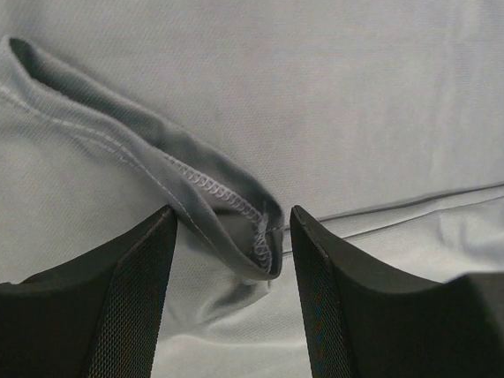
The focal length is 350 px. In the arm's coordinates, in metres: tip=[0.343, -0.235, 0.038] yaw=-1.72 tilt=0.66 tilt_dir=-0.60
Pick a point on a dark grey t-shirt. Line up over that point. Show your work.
Dark grey t-shirt: pixel (76, 191)
Where the gripper would land: (221, 200)
Offset right in the picture ≈ -0.062 m
Offset up in the picture ≈ 0.011 m
Picture right, in the arm's axes = (cos(yaw), sin(yaw)) = (cos(-1.72), sin(-1.72)) = (-0.149, -0.989)
Picture up, in the arm's axes = (-sin(yaw), cos(yaw)) = (0.989, -0.149)
Move = offset right × picture right + offset up × picture up = -0.062 × (-0.149, -0.989) + 0.011 × (0.989, -0.149) = (0.020, 0.060) m
New position = tip + move = (0.343, -0.235) + (0.020, 0.060) = (0.363, -0.175) m
Distance to move = √(0.020² + 0.060²) = 0.063 m
Lined up to begin with (within 0.02 m)? 0.063 ≥ 0.02, so no
